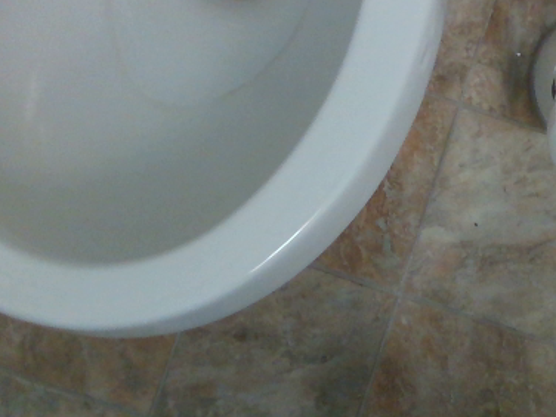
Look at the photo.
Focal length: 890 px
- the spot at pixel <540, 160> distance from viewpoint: 74.8 centimetres
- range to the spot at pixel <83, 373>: 78.1 centimetres
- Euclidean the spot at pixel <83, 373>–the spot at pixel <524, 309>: 37.9 centimetres
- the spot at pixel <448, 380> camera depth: 74.9 centimetres
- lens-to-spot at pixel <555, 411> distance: 74.3 centimetres
